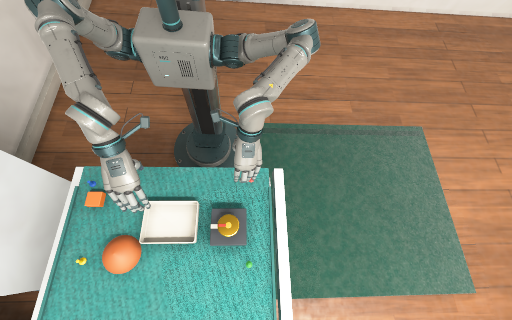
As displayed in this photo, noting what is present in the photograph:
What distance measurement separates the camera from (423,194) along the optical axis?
184.2 centimetres

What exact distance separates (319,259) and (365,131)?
113.4cm

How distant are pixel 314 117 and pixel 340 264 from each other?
1.185 metres

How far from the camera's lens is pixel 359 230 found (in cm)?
170.0

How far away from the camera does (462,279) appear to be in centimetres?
162.2

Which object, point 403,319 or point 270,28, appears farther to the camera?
point 270,28

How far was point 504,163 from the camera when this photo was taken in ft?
6.659

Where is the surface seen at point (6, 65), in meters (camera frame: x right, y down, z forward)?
(-1.694, -0.642, 1.597)

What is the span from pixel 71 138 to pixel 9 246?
1.054 metres

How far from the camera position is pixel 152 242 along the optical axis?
0.769m

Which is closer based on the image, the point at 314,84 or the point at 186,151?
the point at 186,151

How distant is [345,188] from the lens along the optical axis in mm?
1815

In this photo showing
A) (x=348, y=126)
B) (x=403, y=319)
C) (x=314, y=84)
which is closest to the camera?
(x=403, y=319)

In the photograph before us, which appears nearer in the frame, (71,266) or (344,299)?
(71,266)

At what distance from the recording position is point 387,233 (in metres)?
1.706

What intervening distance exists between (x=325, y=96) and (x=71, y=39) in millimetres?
1985

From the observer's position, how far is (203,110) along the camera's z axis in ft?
4.847

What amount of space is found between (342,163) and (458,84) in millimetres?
1598

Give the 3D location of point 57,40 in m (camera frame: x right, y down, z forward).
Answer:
(-0.420, -0.253, 0.498)

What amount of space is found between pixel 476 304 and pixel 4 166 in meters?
2.782

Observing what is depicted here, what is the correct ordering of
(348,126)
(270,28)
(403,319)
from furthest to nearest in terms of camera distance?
(270,28) > (348,126) > (403,319)

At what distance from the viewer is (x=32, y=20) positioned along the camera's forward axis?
1.793 meters

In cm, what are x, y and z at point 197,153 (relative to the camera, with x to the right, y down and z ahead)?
(-42.6, -4.7, 171.2)
